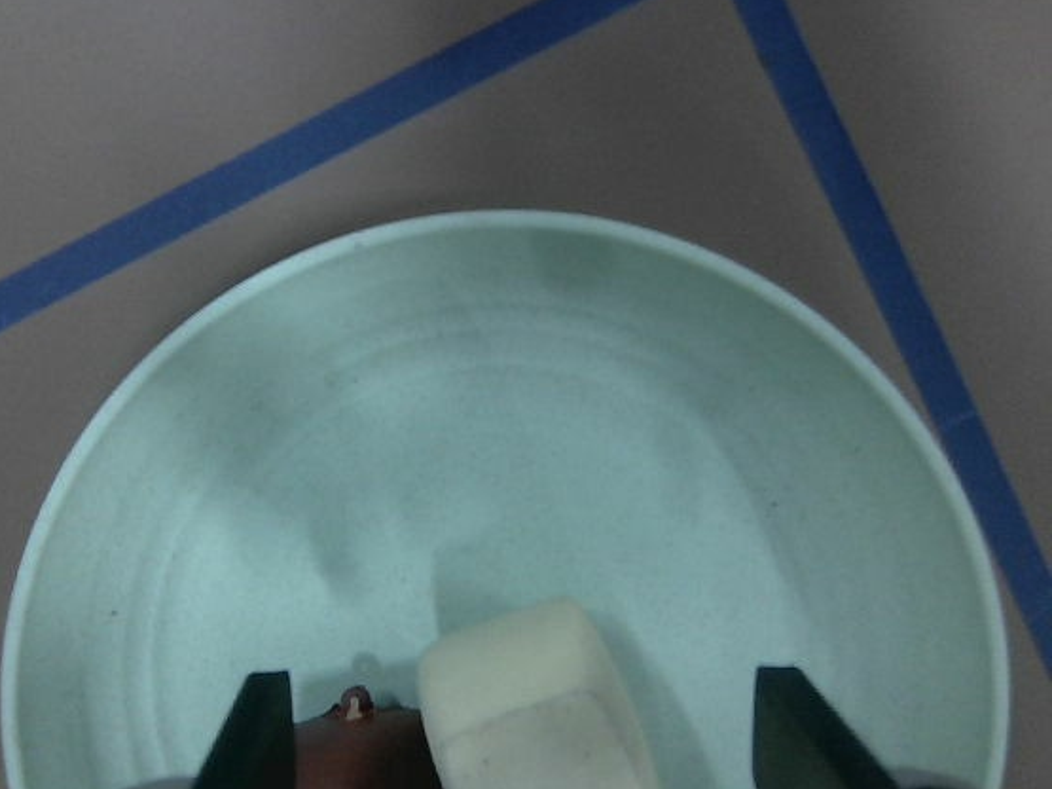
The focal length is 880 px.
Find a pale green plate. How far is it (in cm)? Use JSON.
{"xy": [442, 422], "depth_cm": 19.2}
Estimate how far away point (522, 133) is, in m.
0.190
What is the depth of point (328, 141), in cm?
19.1
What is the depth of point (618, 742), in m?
0.153
